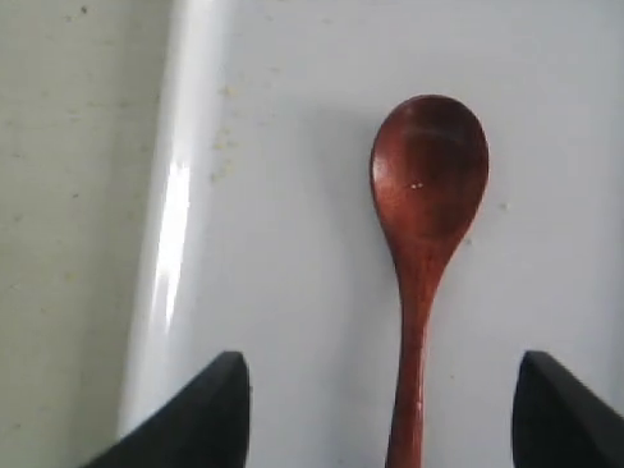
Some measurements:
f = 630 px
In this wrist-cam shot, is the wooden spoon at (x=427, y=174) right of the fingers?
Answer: Yes
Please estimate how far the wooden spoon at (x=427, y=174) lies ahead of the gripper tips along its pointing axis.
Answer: 11.3 cm more.
